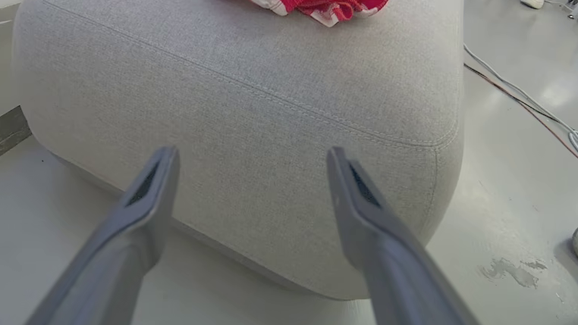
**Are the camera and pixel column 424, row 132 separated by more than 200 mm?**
Yes

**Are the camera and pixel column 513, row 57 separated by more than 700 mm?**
Yes

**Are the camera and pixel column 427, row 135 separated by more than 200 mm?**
Yes

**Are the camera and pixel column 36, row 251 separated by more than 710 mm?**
No

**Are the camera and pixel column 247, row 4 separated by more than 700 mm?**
No

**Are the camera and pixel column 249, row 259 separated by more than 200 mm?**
Yes

